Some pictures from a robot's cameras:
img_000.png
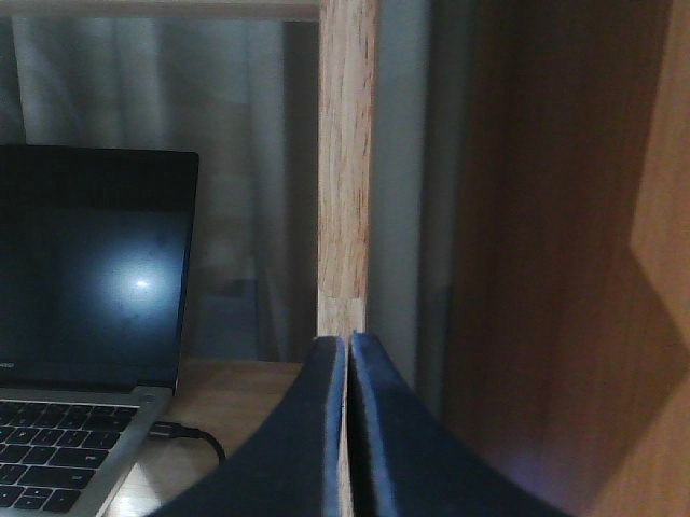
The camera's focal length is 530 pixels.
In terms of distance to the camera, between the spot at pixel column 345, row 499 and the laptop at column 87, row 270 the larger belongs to the laptop at column 87, row 270.
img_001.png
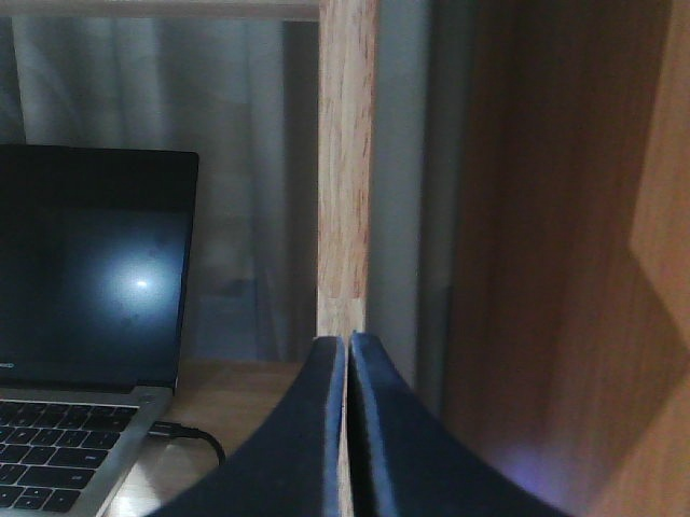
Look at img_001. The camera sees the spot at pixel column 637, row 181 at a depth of 0.320 metres.
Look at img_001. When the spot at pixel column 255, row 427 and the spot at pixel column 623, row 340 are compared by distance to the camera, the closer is the spot at pixel column 623, row 340.
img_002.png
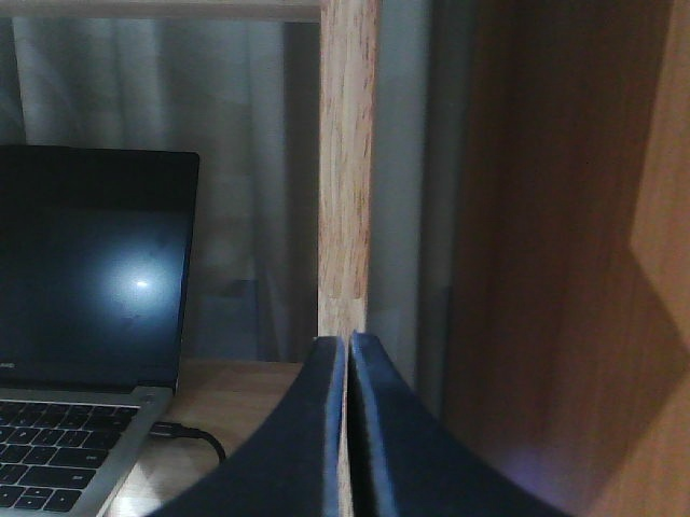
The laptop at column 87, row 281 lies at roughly 0.490 metres from the camera.
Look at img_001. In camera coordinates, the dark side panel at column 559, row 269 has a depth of 0.401 metres.
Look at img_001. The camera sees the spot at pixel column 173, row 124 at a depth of 0.573 metres.
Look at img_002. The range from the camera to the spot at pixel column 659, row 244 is 0.293 metres.
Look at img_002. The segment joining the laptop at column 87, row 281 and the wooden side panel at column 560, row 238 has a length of 0.408 metres.
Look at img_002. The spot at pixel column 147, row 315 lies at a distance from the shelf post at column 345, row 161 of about 0.341 metres.
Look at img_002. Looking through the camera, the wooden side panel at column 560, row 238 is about 0.400 metres away.
